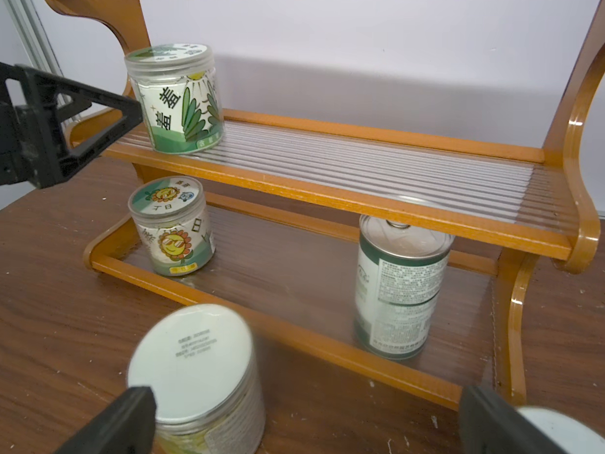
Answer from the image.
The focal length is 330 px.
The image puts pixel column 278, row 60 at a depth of 52.7 cm.
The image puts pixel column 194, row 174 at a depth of 30.7 cm.
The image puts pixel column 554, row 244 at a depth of 22.0 cm.
